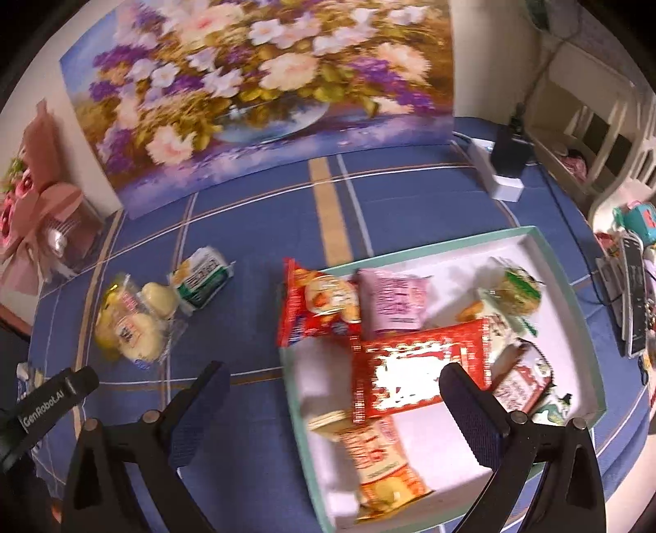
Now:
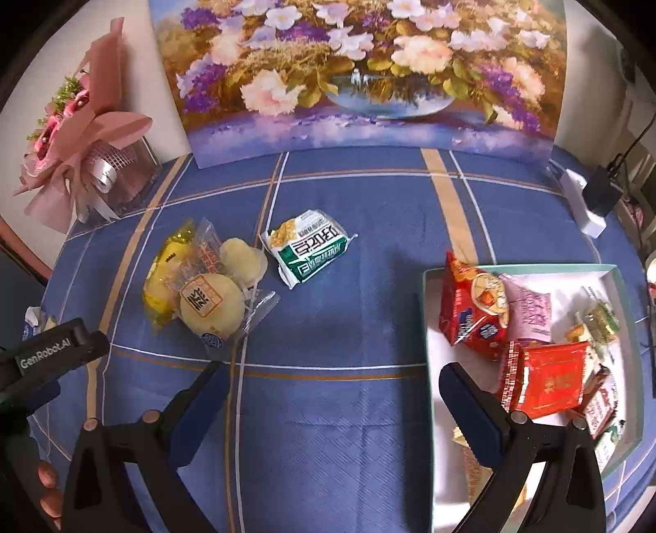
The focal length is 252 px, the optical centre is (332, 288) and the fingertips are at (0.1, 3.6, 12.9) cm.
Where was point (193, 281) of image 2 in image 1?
[122, 322]
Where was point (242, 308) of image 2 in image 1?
[160, 337]
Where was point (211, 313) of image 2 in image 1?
[137, 343]
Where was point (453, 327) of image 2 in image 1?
[285, 332]
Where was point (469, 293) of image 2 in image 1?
[304, 297]
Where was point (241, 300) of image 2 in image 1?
[158, 331]
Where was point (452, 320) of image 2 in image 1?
[286, 326]
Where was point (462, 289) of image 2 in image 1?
[301, 295]
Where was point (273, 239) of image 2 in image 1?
[175, 278]
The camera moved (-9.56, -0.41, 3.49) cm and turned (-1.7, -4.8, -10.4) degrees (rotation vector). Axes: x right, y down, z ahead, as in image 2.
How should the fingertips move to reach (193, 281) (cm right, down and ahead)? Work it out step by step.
In image 1: (122, 322)
Lens distortion: too large to triangulate
Depth ≈ 17.6 cm
Right of the camera ≈ -10.8 cm
Down from the camera ≈ -0.6 cm
Offset = (right, down, depth) - fingertips = (-10.8, -0.6, 17.6) - (0.1, 3.6, 12.9) = (-10.9, -4.2, 4.7) cm
Is that point where the fingertips would close? no
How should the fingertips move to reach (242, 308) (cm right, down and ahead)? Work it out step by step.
In image 1: (160, 337)
Lens distortion: too large to triangulate
Depth ≈ 20.0 cm
Right of the camera ≈ -7.4 cm
Down from the camera ≈ 1.7 cm
Offset = (right, down, depth) - fingertips = (-7.4, 1.7, 20.0) - (0.1, 3.6, 12.9) = (-7.5, -1.9, 7.1) cm
Is that point where the fingertips would close? no
